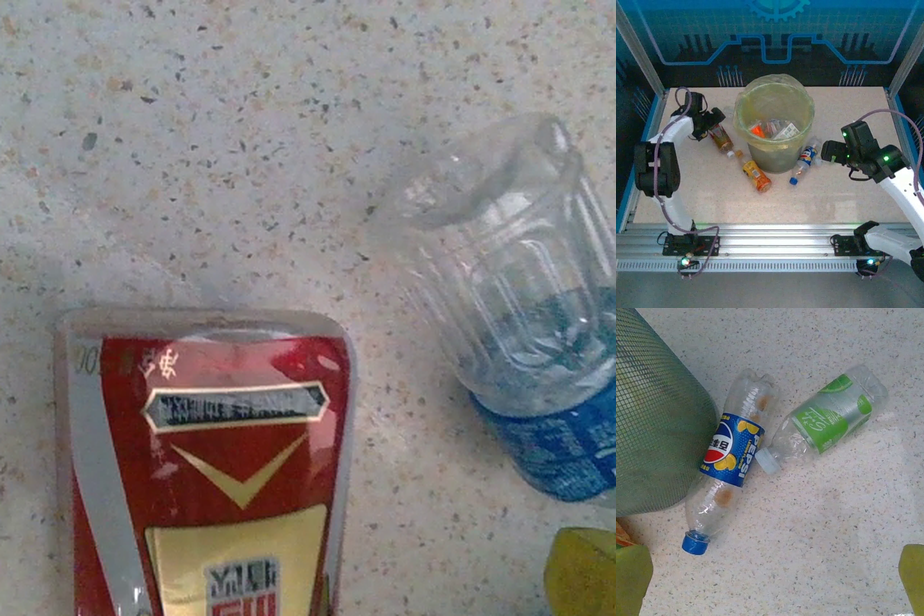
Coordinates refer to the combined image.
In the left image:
the red-label bottle at x=209, y=507 left-right offset (cm): 1.1 to the left
the red-label bottle at x=209, y=507 distance along gripper axis (cm): 1.6
